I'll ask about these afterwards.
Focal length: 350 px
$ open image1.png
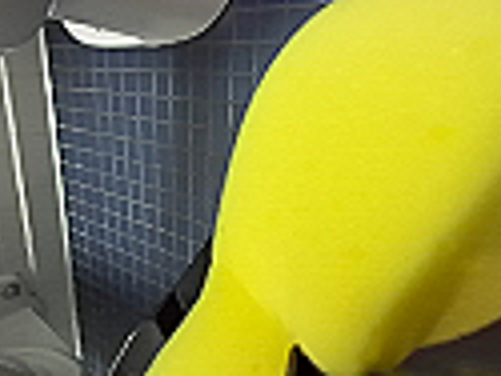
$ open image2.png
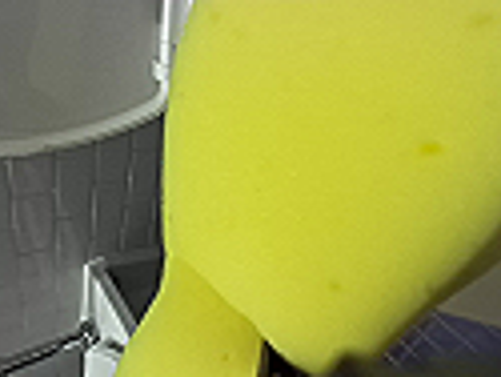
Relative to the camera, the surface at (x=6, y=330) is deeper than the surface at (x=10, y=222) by 13.8 cm.
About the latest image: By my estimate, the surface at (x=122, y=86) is 37.6 cm from the camera.
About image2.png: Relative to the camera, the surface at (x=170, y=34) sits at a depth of 36.4 cm.
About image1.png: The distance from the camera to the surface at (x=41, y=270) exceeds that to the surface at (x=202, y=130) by 37.9 cm.
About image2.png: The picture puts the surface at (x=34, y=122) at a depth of 34.4 cm.
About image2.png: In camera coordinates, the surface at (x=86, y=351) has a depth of 90.5 cm.
